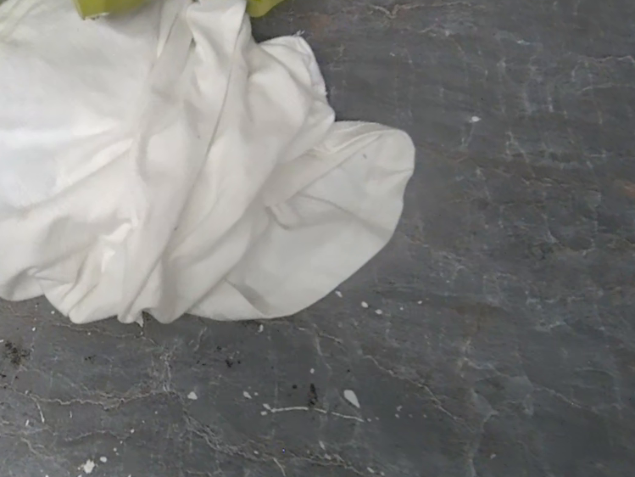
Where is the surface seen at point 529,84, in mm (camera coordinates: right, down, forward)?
(112, -83, 419)

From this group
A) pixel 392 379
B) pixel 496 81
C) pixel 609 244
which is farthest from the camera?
pixel 496 81

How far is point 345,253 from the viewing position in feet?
1.048

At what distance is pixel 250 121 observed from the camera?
289 millimetres

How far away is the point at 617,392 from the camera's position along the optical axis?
13.80 inches

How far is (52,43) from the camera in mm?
250

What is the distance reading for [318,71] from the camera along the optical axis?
350 millimetres

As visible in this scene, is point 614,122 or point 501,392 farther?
point 614,122

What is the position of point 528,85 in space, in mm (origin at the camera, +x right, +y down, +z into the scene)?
(112, -82, 418)

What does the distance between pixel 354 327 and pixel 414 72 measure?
0.525 feet

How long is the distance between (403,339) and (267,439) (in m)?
0.087

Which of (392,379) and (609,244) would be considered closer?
(392,379)

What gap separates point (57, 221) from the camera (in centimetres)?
23.7

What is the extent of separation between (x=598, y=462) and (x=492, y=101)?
191 mm

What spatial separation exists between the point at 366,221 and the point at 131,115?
0.136m

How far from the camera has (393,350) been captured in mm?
320

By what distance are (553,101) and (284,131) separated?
185mm

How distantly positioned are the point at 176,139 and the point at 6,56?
88mm

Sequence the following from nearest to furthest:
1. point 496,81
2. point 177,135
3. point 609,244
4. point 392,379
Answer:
point 177,135, point 392,379, point 609,244, point 496,81

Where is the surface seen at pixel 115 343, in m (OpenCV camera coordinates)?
(-0.097, 0.049, 0.271)

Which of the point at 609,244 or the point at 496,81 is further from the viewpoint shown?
the point at 496,81

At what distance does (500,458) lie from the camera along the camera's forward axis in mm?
315

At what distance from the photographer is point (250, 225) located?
0.930 ft
